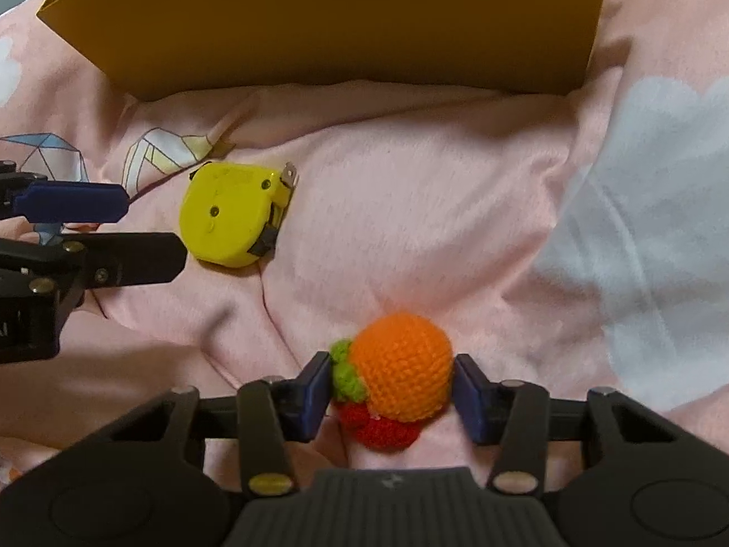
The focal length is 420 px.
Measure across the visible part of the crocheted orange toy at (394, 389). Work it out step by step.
Physical size ≈ 4.8 cm
Edge pixels: (388, 315), (399, 449)
Apparent size = √((399 - 388)² + (449 - 315)²) = 134 px
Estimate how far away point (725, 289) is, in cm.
9.9
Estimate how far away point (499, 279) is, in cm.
16.7
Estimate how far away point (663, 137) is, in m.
0.110
